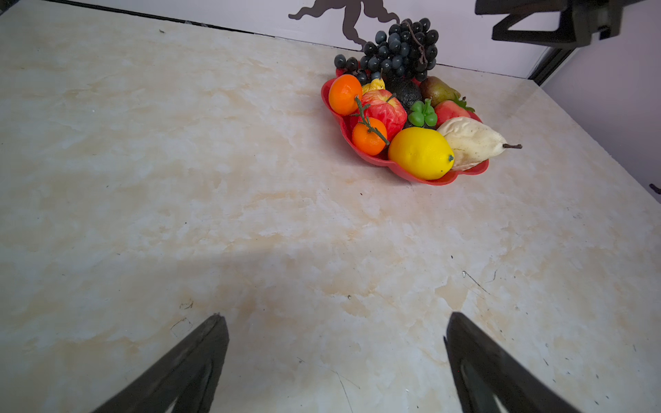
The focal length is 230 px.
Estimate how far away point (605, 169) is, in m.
0.48
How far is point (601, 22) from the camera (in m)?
0.20
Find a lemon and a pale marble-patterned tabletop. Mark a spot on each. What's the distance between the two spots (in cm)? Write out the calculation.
Lemon: at (420, 153), depth ~ 26.5 cm
Pale marble-patterned tabletop: at (214, 179), depth ~ 26.0 cm
Gap across the image ~ 23.5 cm
Depth gap = 26.5 - 26.0 = 0.5 cm
Total distance = sqrt(gap across the image**2 + depth gap**2) = sqrt(23.5**2 + 0.5**2) = 23.5 cm
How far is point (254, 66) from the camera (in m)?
0.39
